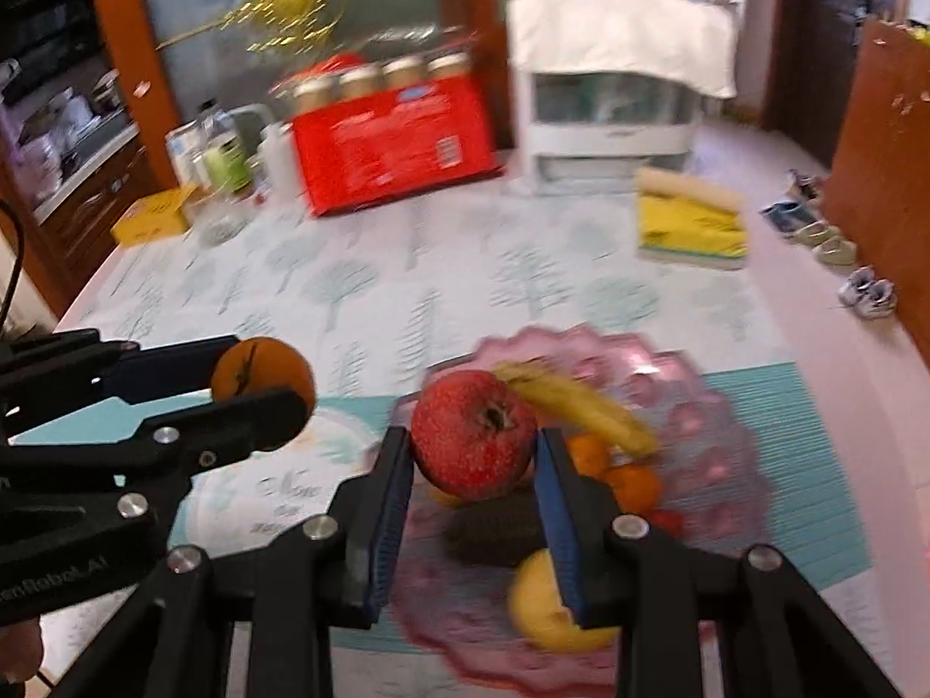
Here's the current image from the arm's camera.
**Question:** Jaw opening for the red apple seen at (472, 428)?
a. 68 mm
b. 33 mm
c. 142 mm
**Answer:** b

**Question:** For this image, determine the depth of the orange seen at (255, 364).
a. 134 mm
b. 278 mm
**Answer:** a

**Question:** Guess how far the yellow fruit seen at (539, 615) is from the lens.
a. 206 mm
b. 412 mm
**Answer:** a

